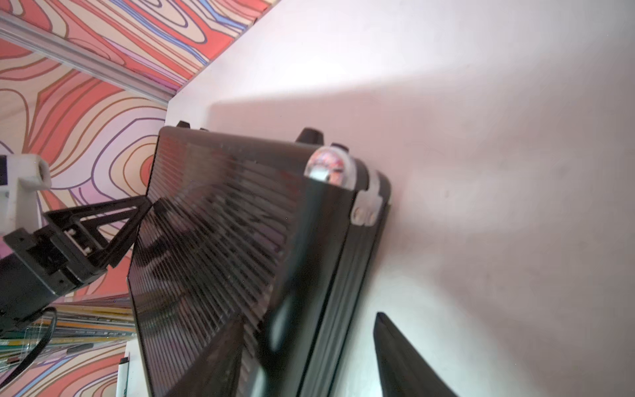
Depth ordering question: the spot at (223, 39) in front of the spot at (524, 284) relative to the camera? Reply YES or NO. NO.
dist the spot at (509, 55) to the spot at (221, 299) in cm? 19.0
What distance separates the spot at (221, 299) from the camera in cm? 13.0
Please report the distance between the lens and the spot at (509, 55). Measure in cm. 10.5
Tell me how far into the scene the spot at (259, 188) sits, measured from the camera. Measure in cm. 12.4
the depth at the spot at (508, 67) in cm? 10.5
